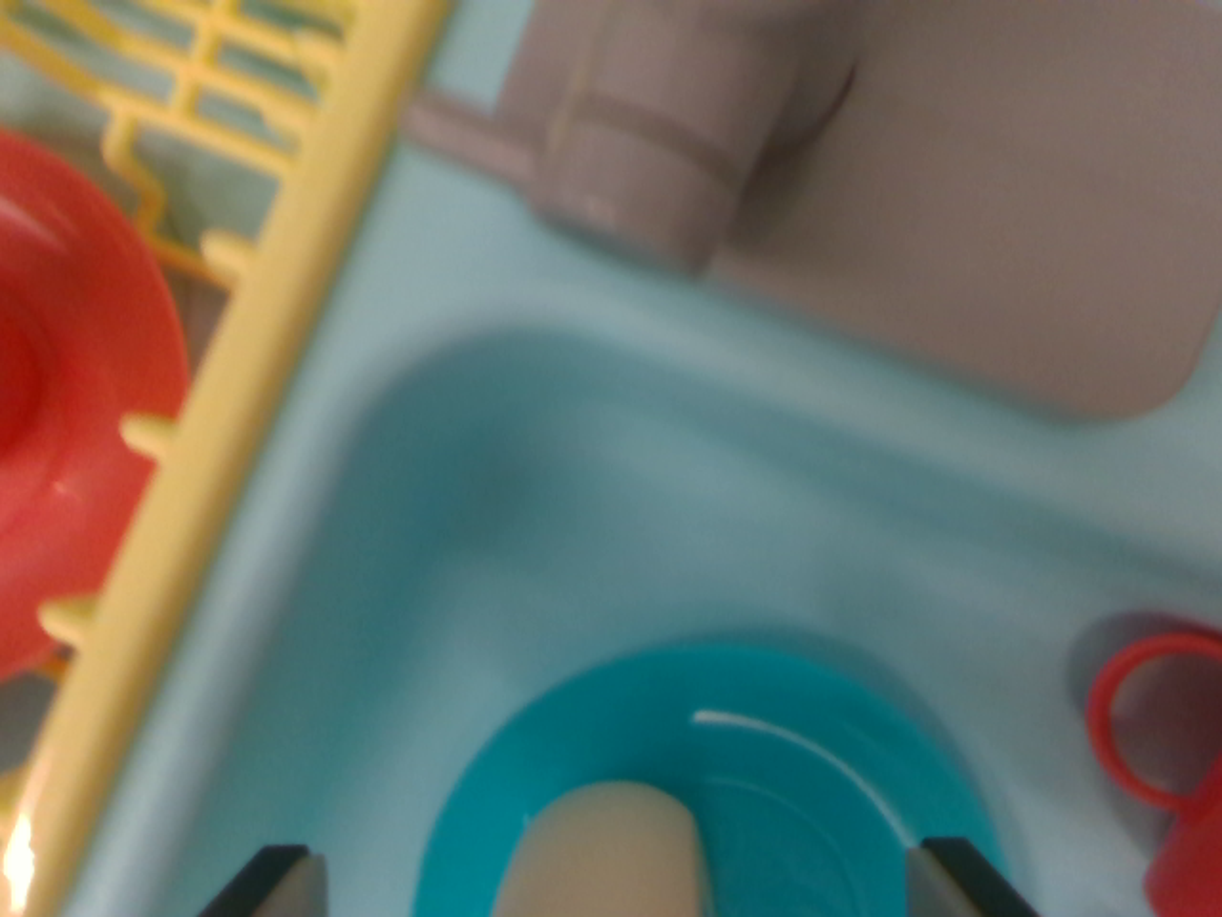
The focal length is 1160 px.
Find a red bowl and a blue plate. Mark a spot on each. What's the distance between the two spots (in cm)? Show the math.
Red bowl: pixel (90, 333), depth ~ 19.5 cm
Blue plate: pixel (808, 782), depth ~ 19.4 cm
Offset in the image plane ~ 14.0 cm
Depth offset = 19.5 - 19.4 = 0.1 cm
Distance = sqrt(offset in the image plane**2 + depth offset**2) = sqrt(14.0**2 + 0.1**2) = 14.0 cm
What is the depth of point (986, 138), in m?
0.128
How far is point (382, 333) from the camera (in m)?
0.148
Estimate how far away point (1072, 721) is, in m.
0.200
